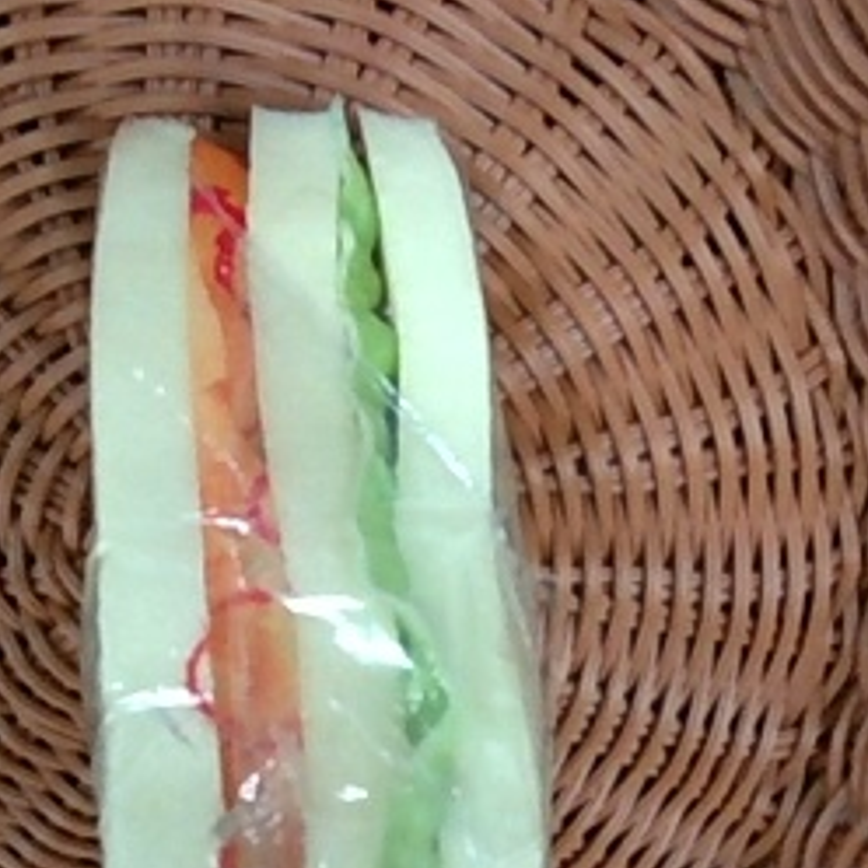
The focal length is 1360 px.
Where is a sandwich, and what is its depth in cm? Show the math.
Location: (309, 638)
Endpoints: (99, 752), (536, 730)
Apparent span = sqrt((536 - 99)**2 + (752 - 730)**2) = 438 px
True span ~ 4.7 cm
Depth = focal length * true span / apparent span = 1360 * 4.7 / 438 = 14.6 cm
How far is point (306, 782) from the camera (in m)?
0.138
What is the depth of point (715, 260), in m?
0.208
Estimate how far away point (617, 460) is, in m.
0.217
